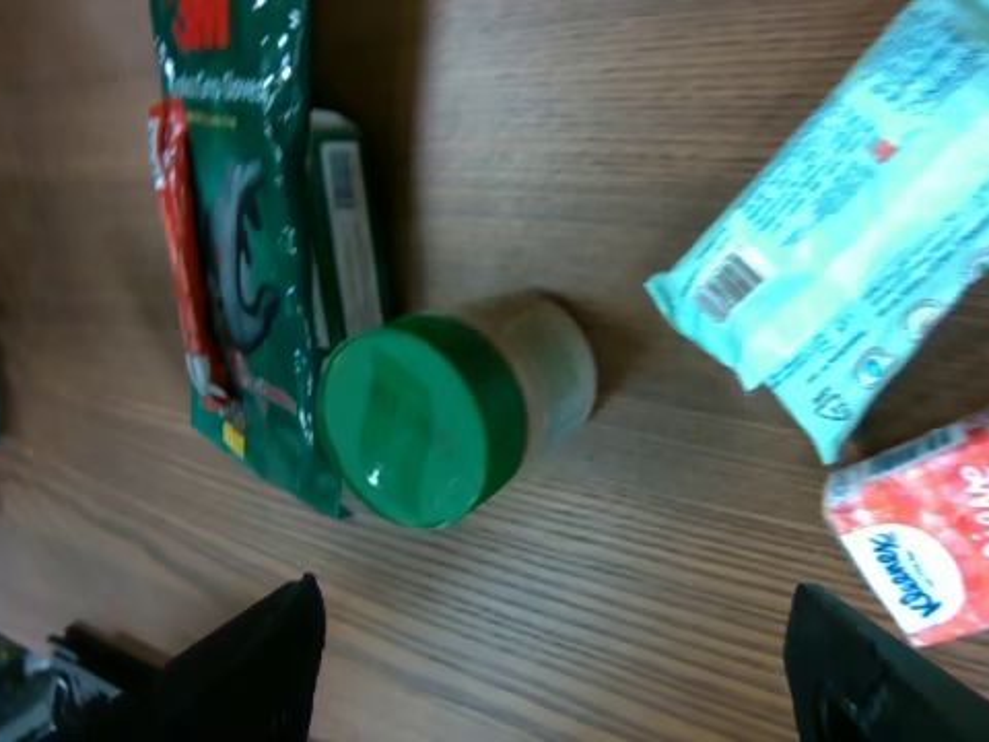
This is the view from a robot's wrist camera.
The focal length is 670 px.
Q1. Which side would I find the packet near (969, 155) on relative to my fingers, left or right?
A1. The answer is right.

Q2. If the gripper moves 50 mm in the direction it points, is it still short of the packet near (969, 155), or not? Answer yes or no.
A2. Yes.

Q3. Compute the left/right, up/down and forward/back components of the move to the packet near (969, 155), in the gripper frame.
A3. Move 100 mm right, 52 mm up and 97 mm forward.

